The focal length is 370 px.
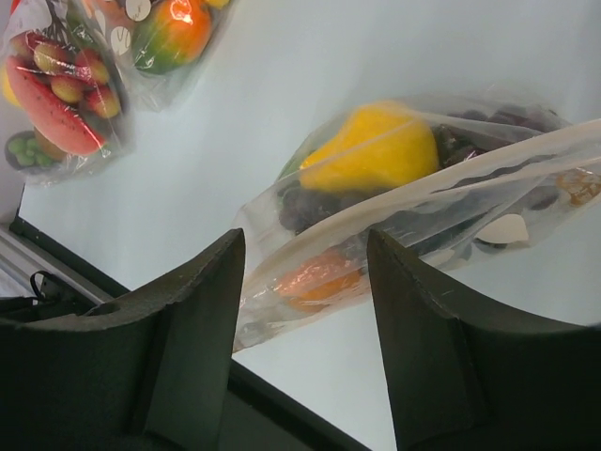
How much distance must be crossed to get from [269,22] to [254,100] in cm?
8.9

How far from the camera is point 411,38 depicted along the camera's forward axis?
0.347 meters

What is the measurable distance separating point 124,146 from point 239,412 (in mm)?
375

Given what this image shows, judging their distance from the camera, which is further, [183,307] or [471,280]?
[471,280]

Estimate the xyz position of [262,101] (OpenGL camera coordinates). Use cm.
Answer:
(-4.2, 13.3, -41.6)

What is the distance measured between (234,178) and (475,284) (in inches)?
10.69

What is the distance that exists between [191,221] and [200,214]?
0.056 feet

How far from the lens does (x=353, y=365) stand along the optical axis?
342 millimetres

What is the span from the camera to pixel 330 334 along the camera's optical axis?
0.356 metres

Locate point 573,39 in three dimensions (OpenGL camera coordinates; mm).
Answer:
(216, 142, -288)

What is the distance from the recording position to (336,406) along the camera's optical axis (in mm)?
344

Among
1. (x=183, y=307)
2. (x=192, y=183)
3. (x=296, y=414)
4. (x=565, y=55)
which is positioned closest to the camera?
(x=183, y=307)

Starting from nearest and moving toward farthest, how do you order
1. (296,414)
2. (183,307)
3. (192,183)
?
1. (183,307)
2. (296,414)
3. (192,183)

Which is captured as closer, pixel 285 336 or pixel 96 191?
pixel 285 336

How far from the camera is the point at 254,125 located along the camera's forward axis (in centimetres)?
41.7

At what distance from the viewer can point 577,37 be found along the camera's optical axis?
0.287 m

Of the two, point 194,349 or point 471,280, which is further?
point 471,280

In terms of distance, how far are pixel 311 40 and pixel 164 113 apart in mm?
211

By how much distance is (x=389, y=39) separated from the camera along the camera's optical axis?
1.169 feet

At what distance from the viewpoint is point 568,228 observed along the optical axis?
26.9 cm

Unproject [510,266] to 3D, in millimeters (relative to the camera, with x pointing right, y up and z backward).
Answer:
(165, -36, -286)

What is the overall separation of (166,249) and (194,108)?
0.179m

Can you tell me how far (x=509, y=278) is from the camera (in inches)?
11.23
